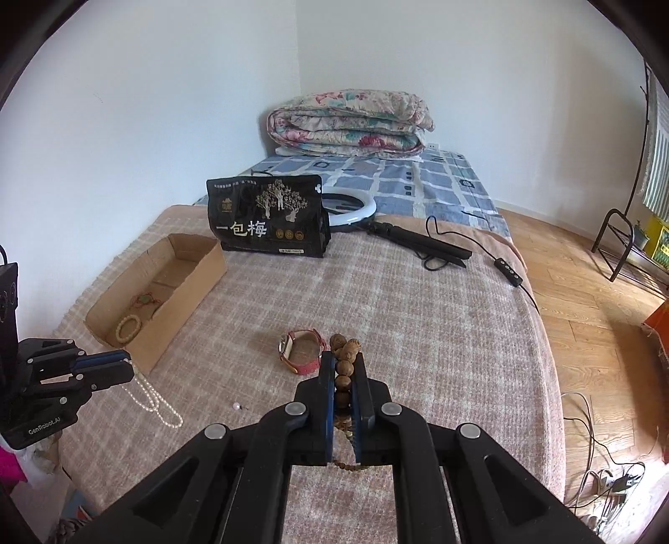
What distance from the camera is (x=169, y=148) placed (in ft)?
1.978

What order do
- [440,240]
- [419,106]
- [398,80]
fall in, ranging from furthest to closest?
[398,80] > [419,106] > [440,240]

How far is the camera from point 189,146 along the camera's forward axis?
679 mm

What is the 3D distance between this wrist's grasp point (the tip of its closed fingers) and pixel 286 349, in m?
0.193

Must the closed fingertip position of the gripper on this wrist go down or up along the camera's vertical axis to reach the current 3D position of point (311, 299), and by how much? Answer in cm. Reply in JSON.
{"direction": "up", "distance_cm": 2.4}

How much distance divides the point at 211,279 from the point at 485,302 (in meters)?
0.458

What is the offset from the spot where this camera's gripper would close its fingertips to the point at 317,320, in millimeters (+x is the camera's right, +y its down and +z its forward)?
(-28, 4, 230)

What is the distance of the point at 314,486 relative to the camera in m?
0.201

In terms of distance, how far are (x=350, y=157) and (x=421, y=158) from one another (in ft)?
1.107

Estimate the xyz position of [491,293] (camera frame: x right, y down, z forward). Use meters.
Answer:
(0.263, 0.005, 0.383)

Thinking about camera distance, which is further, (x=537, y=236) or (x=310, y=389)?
(x=537, y=236)

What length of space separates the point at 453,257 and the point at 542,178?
1509mm

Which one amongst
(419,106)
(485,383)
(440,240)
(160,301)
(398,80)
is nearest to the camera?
(485,383)

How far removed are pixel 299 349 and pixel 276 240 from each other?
223 mm

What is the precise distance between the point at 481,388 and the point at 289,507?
0.839ft

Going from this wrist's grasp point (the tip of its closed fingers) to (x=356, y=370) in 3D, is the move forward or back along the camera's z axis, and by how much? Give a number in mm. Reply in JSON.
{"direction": "back", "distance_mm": 21}

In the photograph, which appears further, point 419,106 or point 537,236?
point 537,236

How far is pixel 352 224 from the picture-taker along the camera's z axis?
0.527m

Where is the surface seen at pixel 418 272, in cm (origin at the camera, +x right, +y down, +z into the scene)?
(14.2, -3.3, 43.1)

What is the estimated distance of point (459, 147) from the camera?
1.260 meters

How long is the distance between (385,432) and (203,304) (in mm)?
397

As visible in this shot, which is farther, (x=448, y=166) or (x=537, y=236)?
(x=537, y=236)

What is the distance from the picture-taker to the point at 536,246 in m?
1.102

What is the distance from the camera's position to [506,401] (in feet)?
0.806

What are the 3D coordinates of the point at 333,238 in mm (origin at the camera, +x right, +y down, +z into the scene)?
(-6, -107, 514)

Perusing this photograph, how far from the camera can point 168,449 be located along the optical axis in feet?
0.700

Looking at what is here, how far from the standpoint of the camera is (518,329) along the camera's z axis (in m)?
0.321
